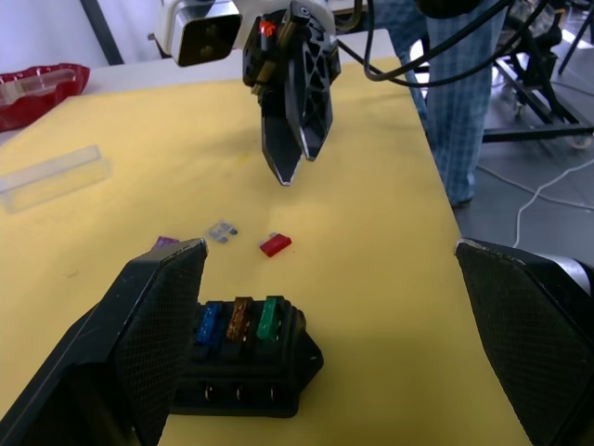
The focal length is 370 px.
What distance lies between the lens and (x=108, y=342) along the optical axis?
0.058 metres

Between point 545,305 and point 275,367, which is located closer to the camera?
point 545,305

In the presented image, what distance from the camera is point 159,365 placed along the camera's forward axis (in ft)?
0.231

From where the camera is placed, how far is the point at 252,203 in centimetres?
29.3

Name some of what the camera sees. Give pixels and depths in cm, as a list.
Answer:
- box [245,359]: 15.3 cm

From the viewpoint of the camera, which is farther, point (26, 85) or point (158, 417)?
point (26, 85)

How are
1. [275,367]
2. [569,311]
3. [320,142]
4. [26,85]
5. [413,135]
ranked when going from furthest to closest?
[26,85] → [413,135] → [320,142] → [275,367] → [569,311]

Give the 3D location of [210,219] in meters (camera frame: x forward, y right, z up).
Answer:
(0.286, -0.067, 0.000)

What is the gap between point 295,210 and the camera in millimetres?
278

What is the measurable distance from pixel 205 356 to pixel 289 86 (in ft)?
0.534

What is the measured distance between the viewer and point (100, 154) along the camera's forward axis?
0.379m

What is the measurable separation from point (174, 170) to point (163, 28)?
15.1 cm

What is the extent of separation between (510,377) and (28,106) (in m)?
0.703

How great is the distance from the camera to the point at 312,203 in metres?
0.281

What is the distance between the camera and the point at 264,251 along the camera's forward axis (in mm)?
245

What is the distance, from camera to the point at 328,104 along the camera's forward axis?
0.231m

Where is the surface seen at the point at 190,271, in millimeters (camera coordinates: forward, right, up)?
(91, -26, -13)
